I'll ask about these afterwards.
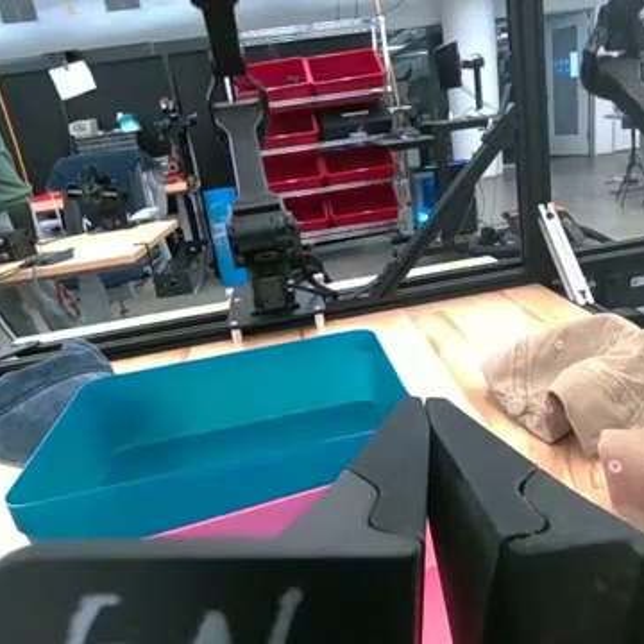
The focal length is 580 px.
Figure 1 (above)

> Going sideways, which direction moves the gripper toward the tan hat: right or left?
right
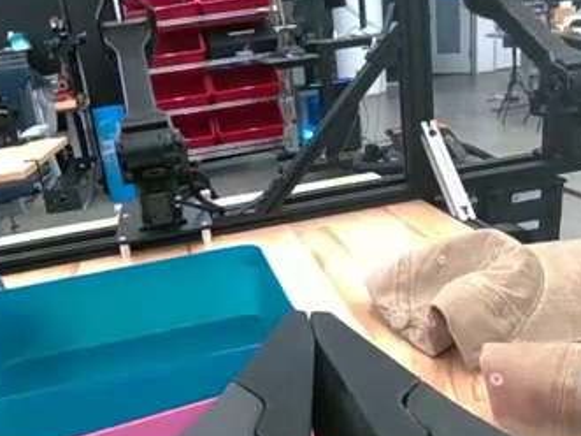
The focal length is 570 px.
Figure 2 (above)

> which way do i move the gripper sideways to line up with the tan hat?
right
